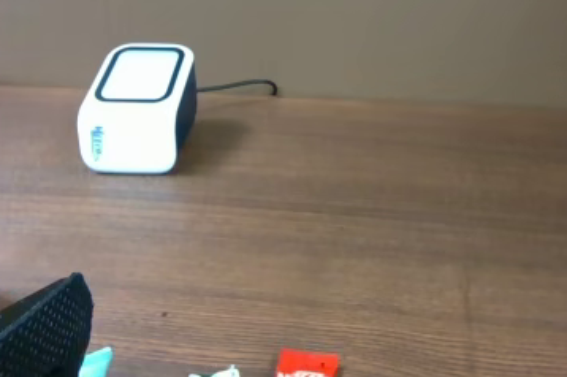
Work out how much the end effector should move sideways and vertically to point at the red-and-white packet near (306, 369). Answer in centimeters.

2 cm left / 17 cm down

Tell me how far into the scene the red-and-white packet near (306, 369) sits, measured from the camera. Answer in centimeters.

roughly 28 cm

